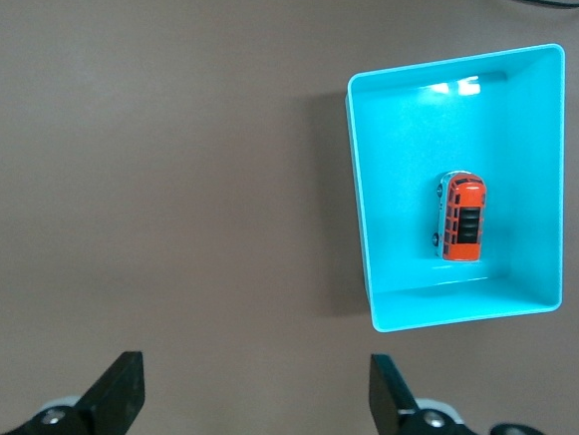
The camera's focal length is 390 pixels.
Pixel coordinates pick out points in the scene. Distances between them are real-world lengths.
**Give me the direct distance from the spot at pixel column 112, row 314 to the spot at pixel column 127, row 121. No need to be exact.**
about 30 cm

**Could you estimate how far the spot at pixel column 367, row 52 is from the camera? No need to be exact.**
about 52 cm

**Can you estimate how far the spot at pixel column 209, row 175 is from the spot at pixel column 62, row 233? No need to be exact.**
about 25 cm

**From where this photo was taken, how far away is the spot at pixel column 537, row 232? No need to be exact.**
about 51 cm

